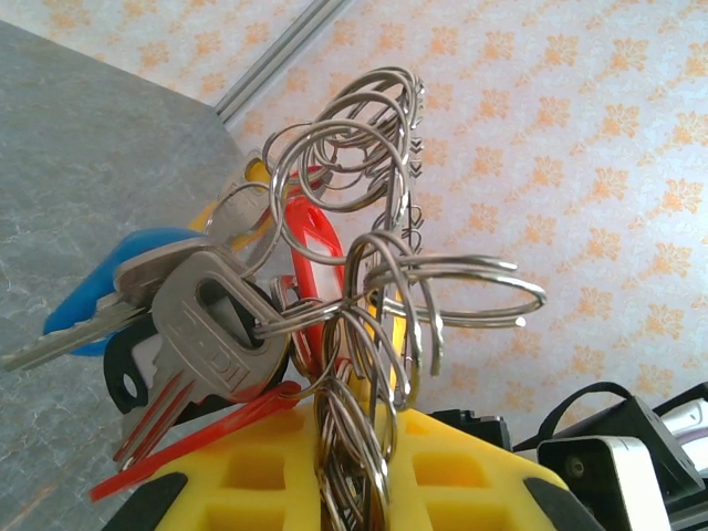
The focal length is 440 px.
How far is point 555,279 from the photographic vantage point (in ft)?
2.298

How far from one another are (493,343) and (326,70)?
0.584 meters

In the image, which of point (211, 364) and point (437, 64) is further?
point (437, 64)

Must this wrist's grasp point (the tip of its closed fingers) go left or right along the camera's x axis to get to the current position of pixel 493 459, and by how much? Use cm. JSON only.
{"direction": "right", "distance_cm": 2.2}

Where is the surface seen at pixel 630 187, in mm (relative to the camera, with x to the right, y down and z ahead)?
(426, -120, 653)

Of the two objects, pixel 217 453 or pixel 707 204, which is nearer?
pixel 217 453

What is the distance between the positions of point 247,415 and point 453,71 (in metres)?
0.769

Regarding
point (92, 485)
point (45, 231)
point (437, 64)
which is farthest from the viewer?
point (437, 64)

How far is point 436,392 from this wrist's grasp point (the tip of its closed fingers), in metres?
0.728

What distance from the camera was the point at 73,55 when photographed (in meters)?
0.579

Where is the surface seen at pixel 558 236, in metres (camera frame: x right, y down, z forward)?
(0.336, -0.049, 0.695)

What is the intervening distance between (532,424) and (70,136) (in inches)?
30.77

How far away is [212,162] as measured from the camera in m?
0.712

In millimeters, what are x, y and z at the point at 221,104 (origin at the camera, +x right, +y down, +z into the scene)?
(-257, -328, 877)

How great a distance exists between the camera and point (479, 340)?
74.5cm

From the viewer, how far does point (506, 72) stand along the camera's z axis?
70.5 centimetres

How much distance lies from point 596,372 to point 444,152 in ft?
1.434

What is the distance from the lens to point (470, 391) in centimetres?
75.7

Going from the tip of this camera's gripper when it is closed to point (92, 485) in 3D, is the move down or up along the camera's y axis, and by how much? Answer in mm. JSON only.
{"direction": "down", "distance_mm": 115}

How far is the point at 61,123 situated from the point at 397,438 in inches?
21.90

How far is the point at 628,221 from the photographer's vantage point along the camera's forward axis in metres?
0.657

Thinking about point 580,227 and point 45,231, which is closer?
point 45,231

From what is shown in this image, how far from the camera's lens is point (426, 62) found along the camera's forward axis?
29.54 inches

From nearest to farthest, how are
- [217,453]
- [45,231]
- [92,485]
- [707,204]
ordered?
[217,453] → [92,485] → [45,231] → [707,204]

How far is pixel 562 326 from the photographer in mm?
701

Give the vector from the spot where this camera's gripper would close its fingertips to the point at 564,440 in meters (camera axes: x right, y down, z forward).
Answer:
(0.099, 0.046, 0.106)

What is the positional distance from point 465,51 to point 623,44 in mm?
232
